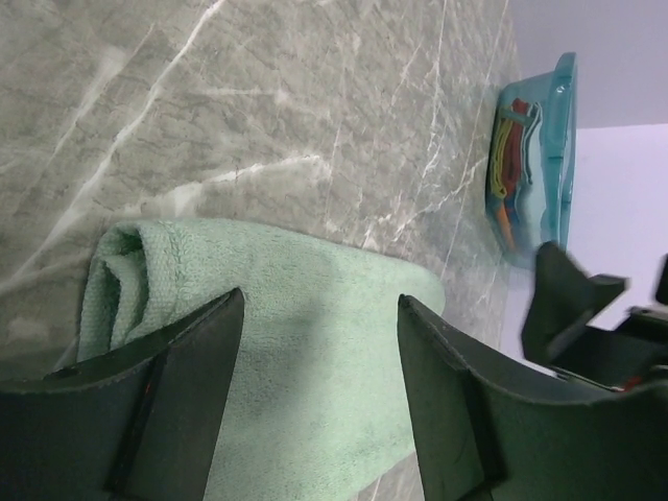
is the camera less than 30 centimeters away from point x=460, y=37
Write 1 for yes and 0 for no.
0

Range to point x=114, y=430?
~6.7 centimeters

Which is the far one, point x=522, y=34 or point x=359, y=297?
point x=522, y=34

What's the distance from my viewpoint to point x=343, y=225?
~22.3 centimeters

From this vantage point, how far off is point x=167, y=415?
~8.8 centimeters

